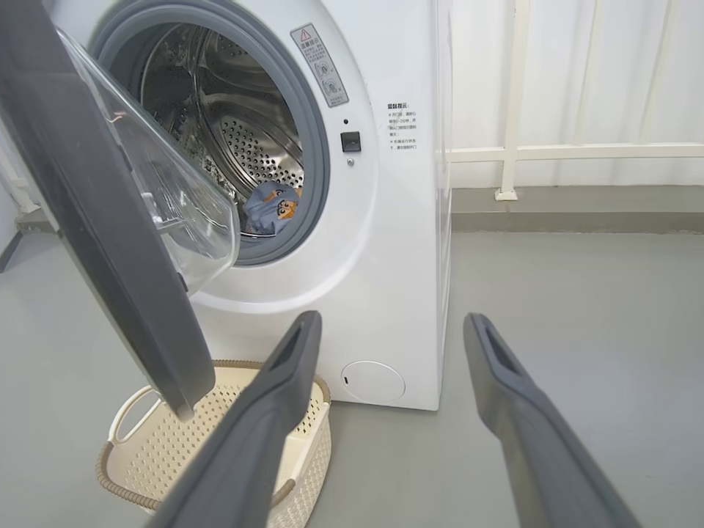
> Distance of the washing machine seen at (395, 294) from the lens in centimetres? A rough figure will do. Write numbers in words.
Forty-seven centimetres.
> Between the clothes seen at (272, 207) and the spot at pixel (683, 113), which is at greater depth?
The spot at pixel (683, 113).
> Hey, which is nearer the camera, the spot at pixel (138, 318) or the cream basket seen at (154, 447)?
The spot at pixel (138, 318).
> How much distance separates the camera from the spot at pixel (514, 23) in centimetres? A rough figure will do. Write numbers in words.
Eighty-eight centimetres.
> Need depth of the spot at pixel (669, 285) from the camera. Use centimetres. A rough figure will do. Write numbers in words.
Seventy-nine centimetres.
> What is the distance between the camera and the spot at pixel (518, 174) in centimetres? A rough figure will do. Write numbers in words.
One hundred nineteen centimetres.
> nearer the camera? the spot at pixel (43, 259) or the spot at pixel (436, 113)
The spot at pixel (436, 113).
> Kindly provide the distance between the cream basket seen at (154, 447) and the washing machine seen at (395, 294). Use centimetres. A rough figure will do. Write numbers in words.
Forty-two centimetres.
